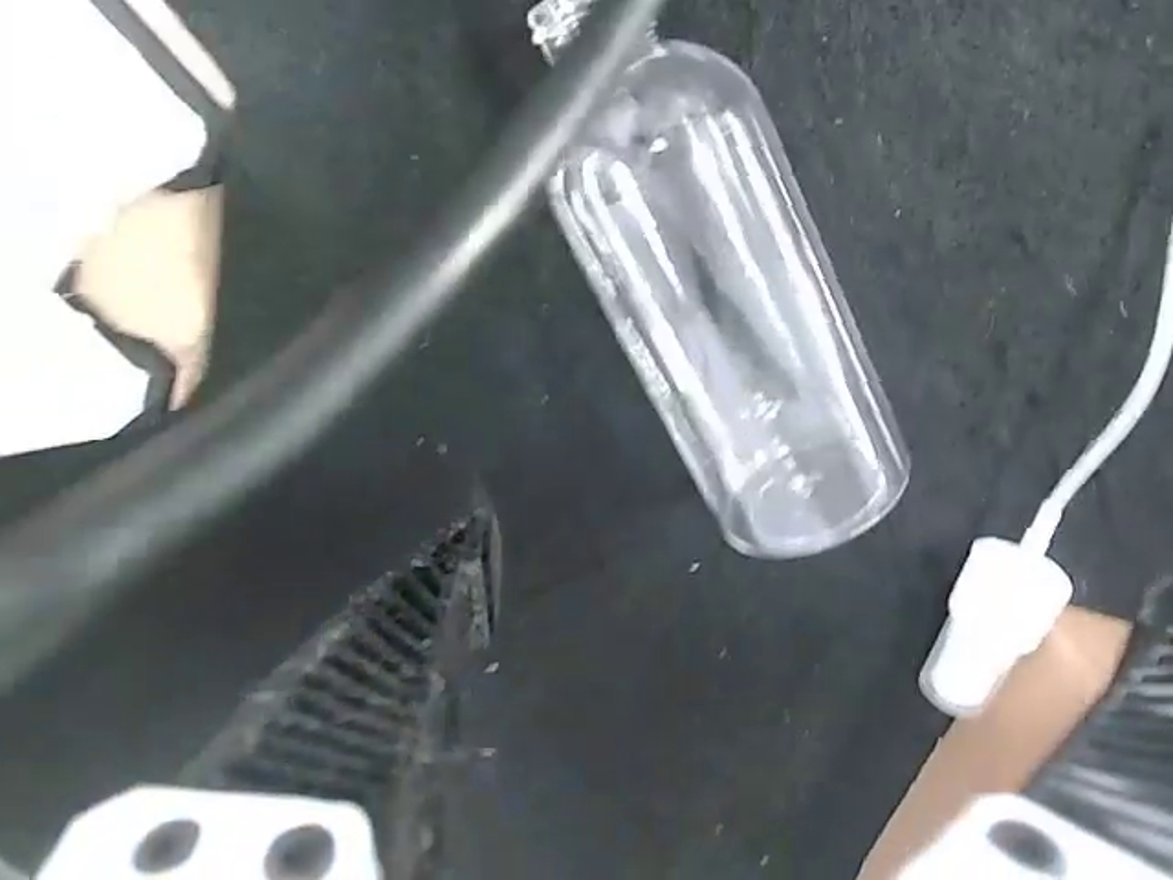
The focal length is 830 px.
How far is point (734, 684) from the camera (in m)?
0.227
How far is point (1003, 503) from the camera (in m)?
0.212
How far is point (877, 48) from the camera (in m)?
0.171
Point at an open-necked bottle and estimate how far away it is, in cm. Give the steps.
Position in the image: (734, 312)
Edges: (626, 349), (823, 250)
Apparent size = sqrt((823 - 626)^2 + (349 - 250)^2) = 220 px
True size ≈ 4.8 cm
Distance = focal length * true size / apparent size = 830 * 4.8 / 220 = 18.1 cm
